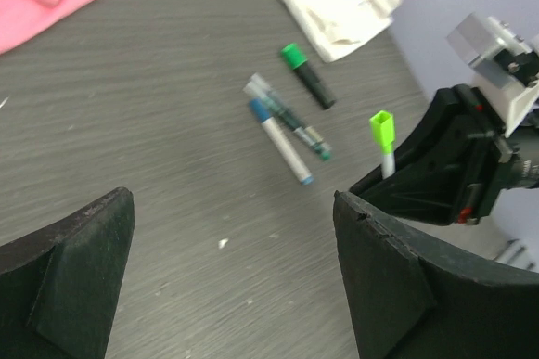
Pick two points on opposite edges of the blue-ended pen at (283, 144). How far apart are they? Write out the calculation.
Real size ≈ 12.2 cm
Opposite edges: (253, 100), (309, 183)
Size in pixels = √((309 - 253)² + (183 - 100)²) = 100 px
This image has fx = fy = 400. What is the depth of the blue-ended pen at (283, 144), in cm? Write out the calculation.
Distance = focal length · real size / size in pixels = 400 · 12.2 / 100 = 48.8 cm
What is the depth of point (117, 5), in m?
0.455
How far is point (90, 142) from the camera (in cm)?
37.7
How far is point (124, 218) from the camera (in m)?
0.137
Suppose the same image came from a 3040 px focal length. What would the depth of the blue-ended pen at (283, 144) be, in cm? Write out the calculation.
Distance = focal length · real size / size in pixels = 3040 · 12.2 / 100 = 370.9 cm
